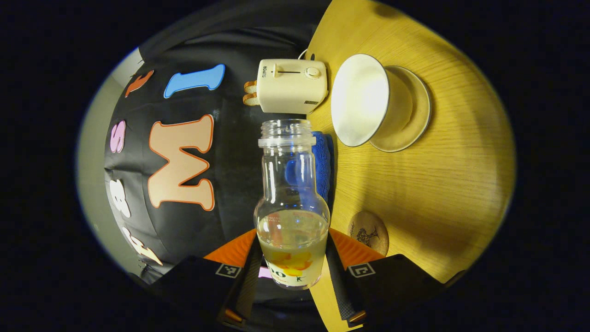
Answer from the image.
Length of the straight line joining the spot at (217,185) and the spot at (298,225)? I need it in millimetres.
465
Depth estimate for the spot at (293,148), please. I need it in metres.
0.086
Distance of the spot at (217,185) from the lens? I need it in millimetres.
465
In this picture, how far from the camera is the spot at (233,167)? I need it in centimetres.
47.5
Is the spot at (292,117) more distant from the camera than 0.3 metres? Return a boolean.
True
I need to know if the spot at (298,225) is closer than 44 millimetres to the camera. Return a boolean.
False
